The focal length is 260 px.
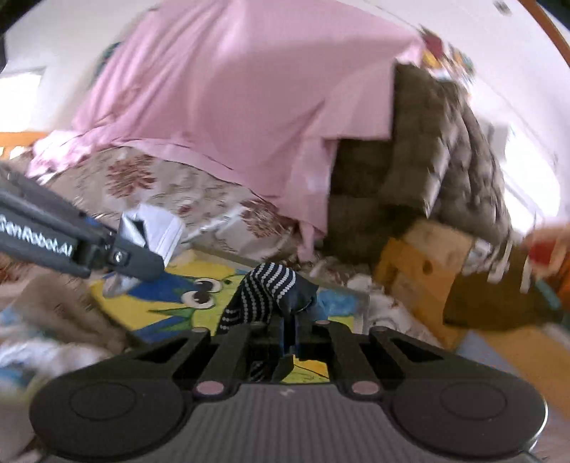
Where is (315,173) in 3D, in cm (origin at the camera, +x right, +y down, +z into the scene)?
(6.9, -19.0, 66.1)

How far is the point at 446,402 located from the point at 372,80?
814mm

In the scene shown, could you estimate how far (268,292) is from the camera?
0.126 meters

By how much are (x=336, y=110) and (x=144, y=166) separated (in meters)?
0.547

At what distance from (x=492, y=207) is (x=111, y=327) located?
84.0 cm

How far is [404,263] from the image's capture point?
518 millimetres

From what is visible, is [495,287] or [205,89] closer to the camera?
[495,287]

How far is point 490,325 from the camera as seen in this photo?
0.855 feet

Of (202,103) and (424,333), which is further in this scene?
(202,103)

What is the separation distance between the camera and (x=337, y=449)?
3.7 cm

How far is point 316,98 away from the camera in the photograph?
887 millimetres

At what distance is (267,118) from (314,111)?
0.588 feet

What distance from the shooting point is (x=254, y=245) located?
1.813 ft

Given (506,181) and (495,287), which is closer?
(495,287)

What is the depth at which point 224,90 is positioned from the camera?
83.7 cm

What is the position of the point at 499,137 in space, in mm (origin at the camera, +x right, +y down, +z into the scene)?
(1147, -596, 996)

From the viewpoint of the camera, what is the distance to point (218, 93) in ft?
2.729

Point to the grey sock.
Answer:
(153,232)
